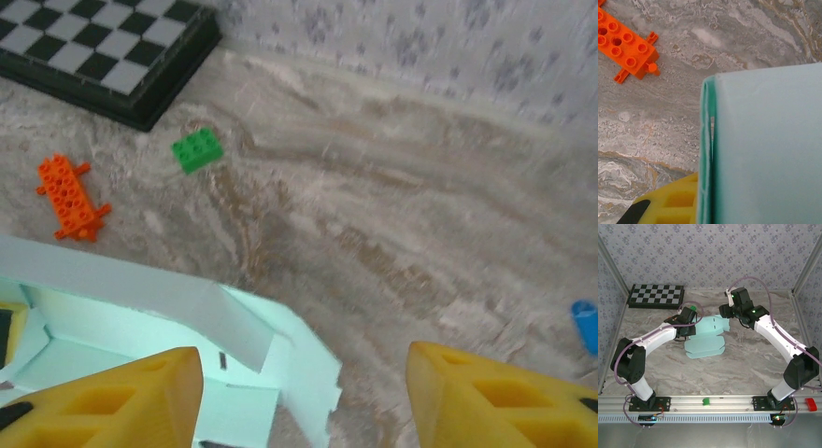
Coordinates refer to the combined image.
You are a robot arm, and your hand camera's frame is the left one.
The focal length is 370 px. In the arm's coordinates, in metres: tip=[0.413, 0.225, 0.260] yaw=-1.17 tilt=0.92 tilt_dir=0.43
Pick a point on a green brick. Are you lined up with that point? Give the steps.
Green brick: at (197, 149)
Spot straight below the gripper: (313, 389)
Error right in the picture ≈ -0.117 m
Error up in the picture ≈ 0.243 m
Picture right, in the arm's axes = (cos(yaw), sin(yaw)) = (cos(-1.17), sin(-1.17)) = (0.390, -0.921)
Picture up, in the arm's axes = (-sin(yaw), cos(yaw)) = (0.921, 0.390)
Move = error right × picture right + error up × picture up = -0.117 × (0.390, -0.921) + 0.243 × (0.921, 0.390) = (0.178, 0.203) m
Target = tip + move = (0.413, 0.225) + (0.178, 0.203) = (0.591, 0.428) m
Distance to move = √(0.178² + 0.203²) = 0.270 m
Lined up (within 0.02 m)? 0.270 ≥ 0.02, so no
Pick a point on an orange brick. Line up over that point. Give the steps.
Orange brick: at (70, 196)
Spot straight below the gripper: (313, 389)
Error right in the picture ≈ -0.244 m
Error up in the picture ≈ 0.189 m
Picture right, in the arm's axes = (cos(yaw), sin(yaw)) = (cos(-1.17), sin(-1.17)) = (0.390, -0.921)
Picture up, in the arm's axes = (-sin(yaw), cos(yaw)) = (0.921, 0.390)
Move = error right × picture right + error up × picture up = -0.244 × (0.390, -0.921) + 0.189 × (0.921, 0.390) = (0.079, 0.298) m
Target = tip + move = (0.413, 0.225) + (0.079, 0.298) = (0.492, 0.523) m
Distance to move = √(0.079² + 0.298²) = 0.308 m
Lined up to begin with (within 0.02 m)? 0.308 ≥ 0.02, so no
